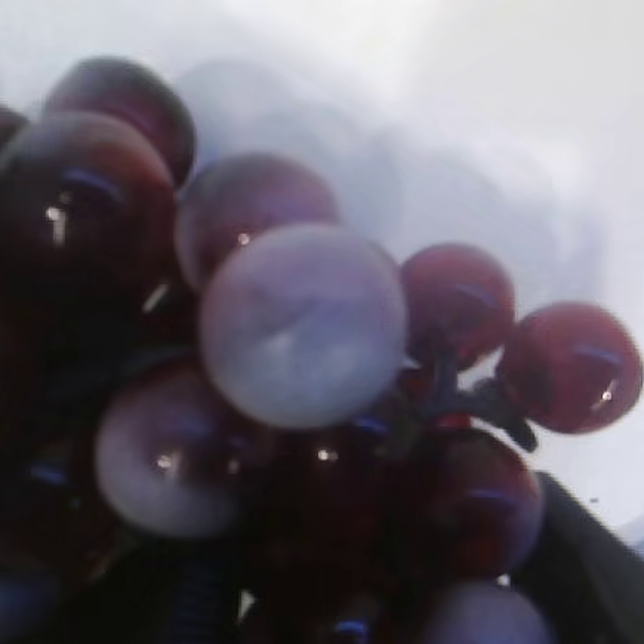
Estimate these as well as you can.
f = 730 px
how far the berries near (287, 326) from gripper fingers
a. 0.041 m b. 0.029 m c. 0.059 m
c.
